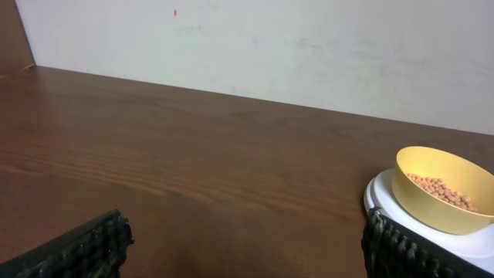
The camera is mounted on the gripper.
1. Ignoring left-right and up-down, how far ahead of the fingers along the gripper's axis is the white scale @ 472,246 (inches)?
Something like 4.5in.
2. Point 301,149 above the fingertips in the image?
Yes.
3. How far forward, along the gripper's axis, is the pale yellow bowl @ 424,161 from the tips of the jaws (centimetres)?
I'd say 21.8cm.
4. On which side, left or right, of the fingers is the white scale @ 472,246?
My answer: right.
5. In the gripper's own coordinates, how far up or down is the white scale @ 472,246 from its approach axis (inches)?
Move the gripper 5.7in down.
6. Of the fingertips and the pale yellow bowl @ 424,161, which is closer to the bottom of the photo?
The fingertips are nearer the bottom of the photo than the pale yellow bowl @ 424,161.
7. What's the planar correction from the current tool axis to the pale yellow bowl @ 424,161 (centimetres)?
Move the gripper 23.7cm right and 10.2cm down.
